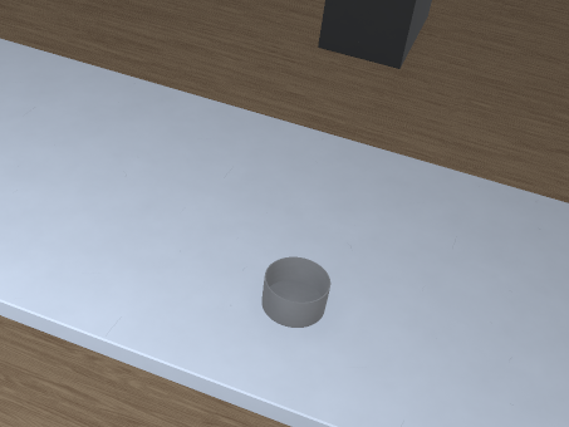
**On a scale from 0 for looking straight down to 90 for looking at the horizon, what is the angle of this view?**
Approximately 51°.

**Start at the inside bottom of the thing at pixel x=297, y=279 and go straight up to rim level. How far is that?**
Approximately 4.1 centimetres.

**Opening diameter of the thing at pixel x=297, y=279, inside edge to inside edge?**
Approximately 8.2 centimetres.

